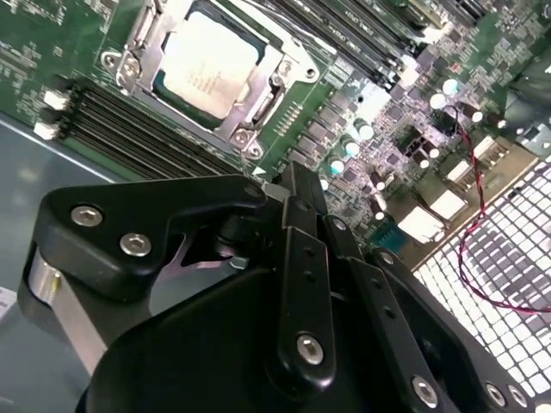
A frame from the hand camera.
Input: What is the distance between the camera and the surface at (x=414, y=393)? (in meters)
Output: 0.064 meters.
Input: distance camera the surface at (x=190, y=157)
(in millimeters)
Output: 210 millimeters.
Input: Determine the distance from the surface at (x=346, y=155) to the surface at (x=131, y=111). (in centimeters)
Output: 12.9 centimeters.
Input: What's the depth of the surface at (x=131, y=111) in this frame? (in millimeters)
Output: 195 millimeters.
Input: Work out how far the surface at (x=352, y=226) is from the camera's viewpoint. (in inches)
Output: 9.3 inches.
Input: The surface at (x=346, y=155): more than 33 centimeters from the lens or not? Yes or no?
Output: No.
